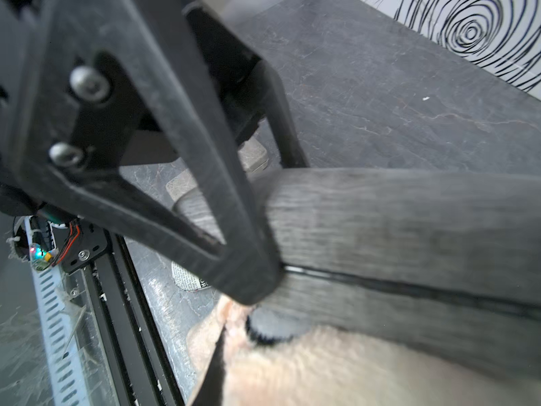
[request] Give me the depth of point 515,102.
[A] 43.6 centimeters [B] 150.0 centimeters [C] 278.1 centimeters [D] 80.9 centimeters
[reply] A
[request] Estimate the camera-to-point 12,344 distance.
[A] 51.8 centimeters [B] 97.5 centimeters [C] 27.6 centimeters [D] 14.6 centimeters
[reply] C
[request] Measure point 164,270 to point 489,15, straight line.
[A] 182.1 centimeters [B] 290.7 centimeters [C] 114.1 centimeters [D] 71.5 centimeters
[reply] D
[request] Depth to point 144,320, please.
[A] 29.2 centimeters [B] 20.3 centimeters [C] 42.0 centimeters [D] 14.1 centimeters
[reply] A
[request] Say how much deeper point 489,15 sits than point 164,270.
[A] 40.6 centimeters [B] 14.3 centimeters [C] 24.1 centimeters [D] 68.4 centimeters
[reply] B
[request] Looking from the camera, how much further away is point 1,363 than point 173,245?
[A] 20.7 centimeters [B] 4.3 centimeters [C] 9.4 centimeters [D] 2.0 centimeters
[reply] A
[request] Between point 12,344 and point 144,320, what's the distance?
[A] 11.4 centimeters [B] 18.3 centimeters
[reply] B
